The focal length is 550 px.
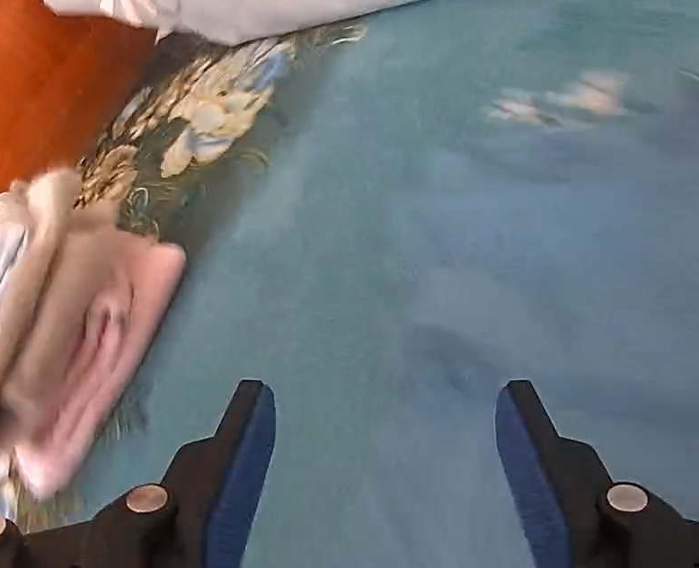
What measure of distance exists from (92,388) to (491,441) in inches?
11.21

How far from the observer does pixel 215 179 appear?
0.44 m

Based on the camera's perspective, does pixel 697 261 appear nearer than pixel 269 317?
Yes

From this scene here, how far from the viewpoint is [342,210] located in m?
0.33

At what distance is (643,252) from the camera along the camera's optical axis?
20.5 centimetres

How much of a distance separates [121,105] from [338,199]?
20.21 inches

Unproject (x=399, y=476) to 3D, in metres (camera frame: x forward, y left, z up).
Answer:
(0.223, -0.020, -0.082)

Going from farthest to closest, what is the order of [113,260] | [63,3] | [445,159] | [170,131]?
[63,3], [170,131], [113,260], [445,159]

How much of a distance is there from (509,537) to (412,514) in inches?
1.69

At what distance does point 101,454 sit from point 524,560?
0.29 metres

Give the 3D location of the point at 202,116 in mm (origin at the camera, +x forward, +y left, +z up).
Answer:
(515, 147, 164)

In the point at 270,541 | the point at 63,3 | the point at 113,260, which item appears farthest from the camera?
the point at 63,3

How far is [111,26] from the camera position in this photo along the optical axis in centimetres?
83.5

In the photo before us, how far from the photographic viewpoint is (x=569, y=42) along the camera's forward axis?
29.7 centimetres

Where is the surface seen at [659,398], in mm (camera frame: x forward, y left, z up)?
(175, -112, -43)

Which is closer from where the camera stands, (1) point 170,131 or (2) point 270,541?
(2) point 270,541

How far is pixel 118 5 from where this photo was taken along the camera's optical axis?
23.93 inches

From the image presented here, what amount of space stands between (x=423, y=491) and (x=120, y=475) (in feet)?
0.70

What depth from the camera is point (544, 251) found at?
0.776 feet

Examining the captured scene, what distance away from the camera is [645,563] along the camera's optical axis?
61mm

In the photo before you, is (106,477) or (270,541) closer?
(270,541)

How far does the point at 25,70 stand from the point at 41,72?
0.098 ft

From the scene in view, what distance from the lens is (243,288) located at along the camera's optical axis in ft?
1.13
